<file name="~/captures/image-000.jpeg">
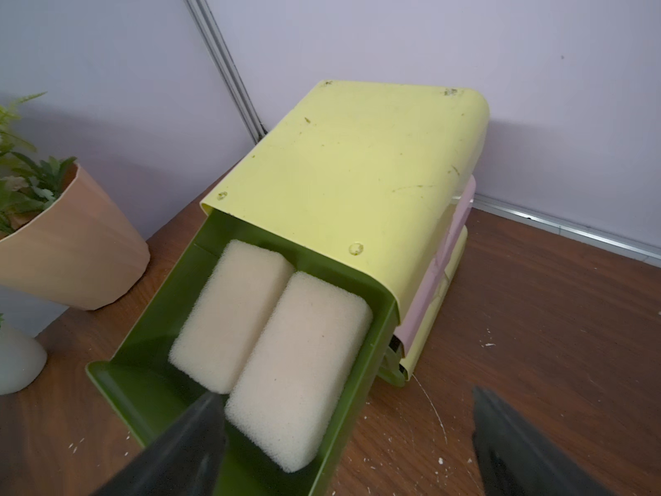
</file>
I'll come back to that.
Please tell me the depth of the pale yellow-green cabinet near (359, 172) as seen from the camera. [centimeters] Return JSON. {"value_cm": 23.7}
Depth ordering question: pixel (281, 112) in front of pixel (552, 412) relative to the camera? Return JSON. {"value": false}
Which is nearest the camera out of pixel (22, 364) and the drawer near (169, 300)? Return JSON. {"value": "drawer near (169, 300)"}
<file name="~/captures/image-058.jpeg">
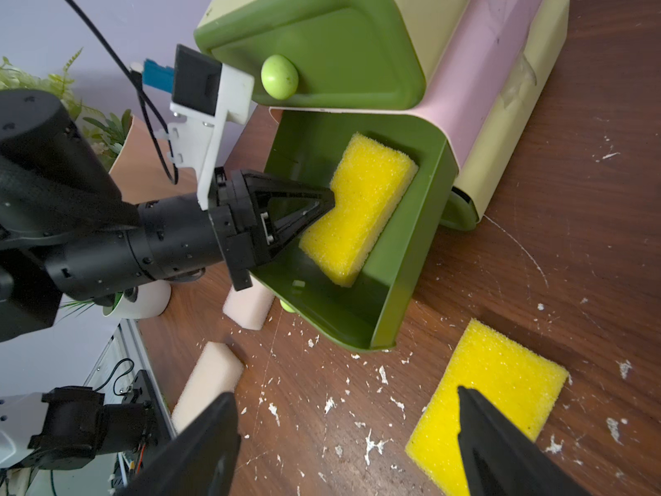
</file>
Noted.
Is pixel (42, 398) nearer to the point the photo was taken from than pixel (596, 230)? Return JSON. {"value": false}
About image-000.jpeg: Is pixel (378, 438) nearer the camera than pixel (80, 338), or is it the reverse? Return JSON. {"value": "pixel (378, 438)"}
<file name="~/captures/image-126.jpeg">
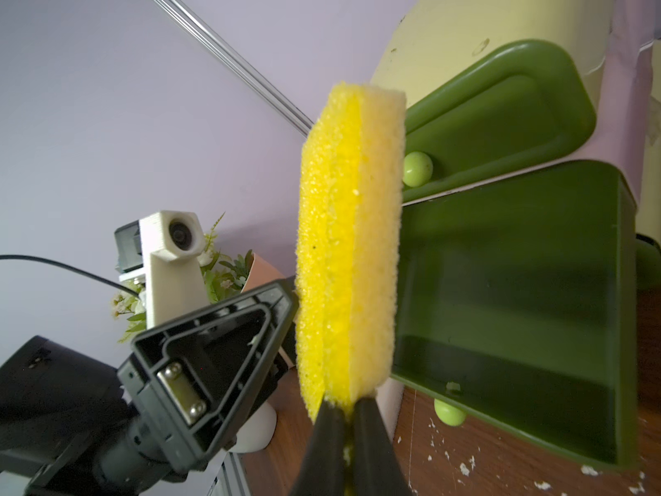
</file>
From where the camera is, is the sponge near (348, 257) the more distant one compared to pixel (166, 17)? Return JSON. {"value": false}
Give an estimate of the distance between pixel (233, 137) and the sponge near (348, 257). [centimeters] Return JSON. {"value_cm": 74.4}
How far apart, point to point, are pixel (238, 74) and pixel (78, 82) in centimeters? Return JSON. {"value_cm": 32.8}
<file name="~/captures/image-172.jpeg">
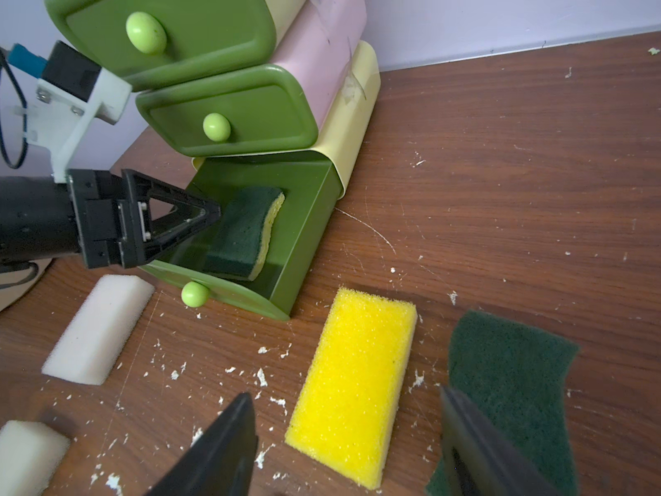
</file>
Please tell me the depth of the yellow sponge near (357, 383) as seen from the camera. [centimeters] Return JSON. {"value_cm": 20.8}
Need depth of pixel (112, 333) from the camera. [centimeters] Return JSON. {"value_cm": 33.1}
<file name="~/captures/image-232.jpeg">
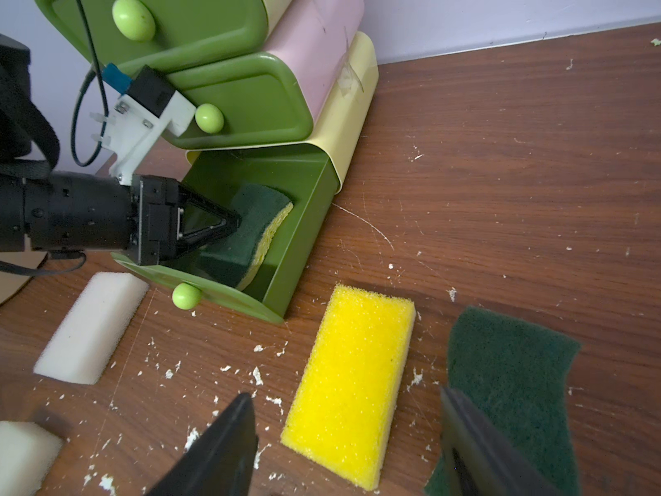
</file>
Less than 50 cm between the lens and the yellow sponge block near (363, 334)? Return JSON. {"value": true}
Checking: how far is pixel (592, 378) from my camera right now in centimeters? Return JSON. {"value_cm": 18.0}
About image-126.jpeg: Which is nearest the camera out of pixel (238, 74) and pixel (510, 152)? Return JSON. {"value": "pixel (510, 152)"}
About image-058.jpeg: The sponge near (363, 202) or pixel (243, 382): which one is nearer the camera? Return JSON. {"value": "sponge near (363, 202)"}
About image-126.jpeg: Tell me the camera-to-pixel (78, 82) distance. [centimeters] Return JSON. {"value_cm": 59.3}
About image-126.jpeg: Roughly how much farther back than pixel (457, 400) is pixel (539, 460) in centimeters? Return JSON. {"value_cm": 3.1}
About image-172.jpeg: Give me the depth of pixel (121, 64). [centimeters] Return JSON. {"value_cm": 24.0}
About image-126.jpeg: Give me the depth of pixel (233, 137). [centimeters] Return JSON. {"value_cm": 72.7}
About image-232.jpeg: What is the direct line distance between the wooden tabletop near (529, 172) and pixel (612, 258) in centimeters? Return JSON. {"value_cm": 10.5}
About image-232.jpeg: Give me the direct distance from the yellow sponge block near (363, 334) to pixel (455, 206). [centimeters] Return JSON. {"value_cm": 15.9}
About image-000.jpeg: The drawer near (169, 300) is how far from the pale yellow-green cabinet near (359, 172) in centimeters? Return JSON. {"value_cm": 20.0}
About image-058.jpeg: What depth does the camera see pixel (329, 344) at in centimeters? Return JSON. {"value_cm": 33.0}
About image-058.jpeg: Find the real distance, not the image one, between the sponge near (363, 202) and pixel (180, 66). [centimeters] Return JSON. {"value_cm": 15.8}
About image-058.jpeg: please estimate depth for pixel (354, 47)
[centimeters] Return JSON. {"value_cm": 14.9}
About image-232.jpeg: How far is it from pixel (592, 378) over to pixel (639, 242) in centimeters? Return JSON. {"value_cm": 11.6}
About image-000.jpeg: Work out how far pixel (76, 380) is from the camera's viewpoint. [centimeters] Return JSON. {"value_cm": 45.2}
